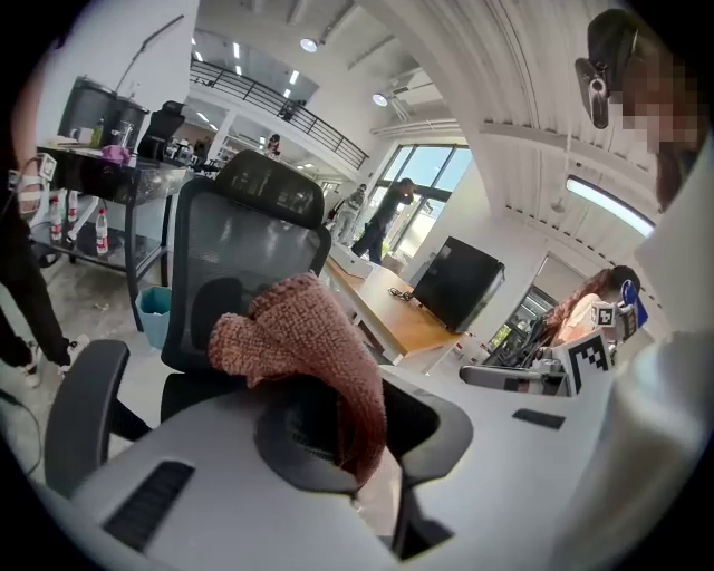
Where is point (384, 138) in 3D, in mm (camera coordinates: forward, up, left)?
(5374, 5708, -1108)

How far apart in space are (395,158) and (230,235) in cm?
689.8

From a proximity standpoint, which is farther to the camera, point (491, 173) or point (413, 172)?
point (413, 172)

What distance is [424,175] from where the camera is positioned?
4.413m

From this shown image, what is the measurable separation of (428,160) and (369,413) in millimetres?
6263

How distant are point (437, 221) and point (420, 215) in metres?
0.838

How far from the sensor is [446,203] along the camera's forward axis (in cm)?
355.7

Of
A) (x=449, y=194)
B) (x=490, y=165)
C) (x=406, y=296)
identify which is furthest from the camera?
(x=449, y=194)

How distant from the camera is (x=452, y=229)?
3.388 m

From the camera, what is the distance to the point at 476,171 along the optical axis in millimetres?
3058

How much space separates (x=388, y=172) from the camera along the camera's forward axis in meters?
5.452

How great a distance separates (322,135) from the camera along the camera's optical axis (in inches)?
187.19

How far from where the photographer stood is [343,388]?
0.063 m

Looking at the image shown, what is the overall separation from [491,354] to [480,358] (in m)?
0.459

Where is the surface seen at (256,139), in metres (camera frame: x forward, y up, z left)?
(4.043, 4.744, 3.286)

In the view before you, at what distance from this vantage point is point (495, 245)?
272.5 cm

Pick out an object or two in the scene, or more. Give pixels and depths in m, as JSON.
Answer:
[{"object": "cloth", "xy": [317, 334], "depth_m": 0.059}]

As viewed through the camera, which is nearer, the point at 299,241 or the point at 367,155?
the point at 299,241
